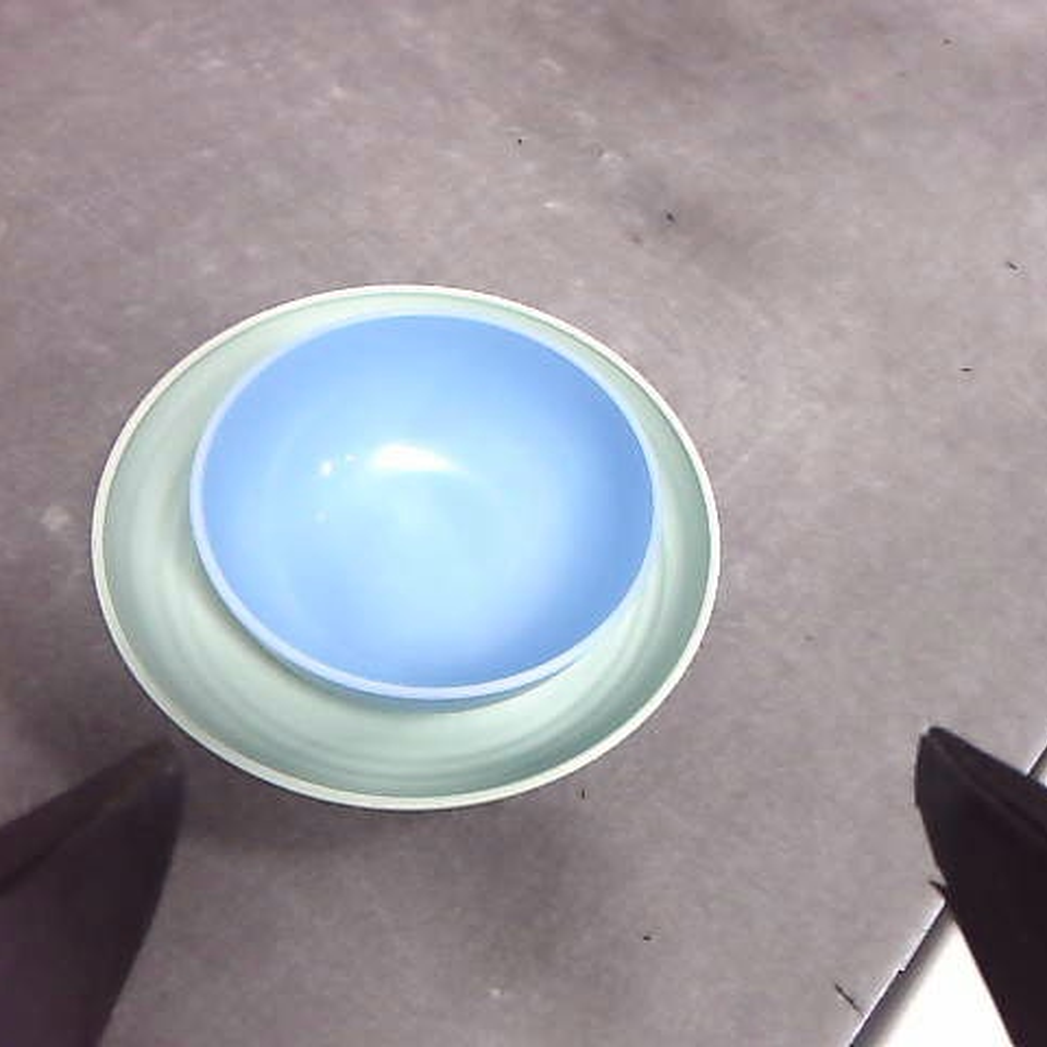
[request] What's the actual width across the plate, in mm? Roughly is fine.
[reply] 172 mm.
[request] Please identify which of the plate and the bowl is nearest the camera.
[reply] The plate.
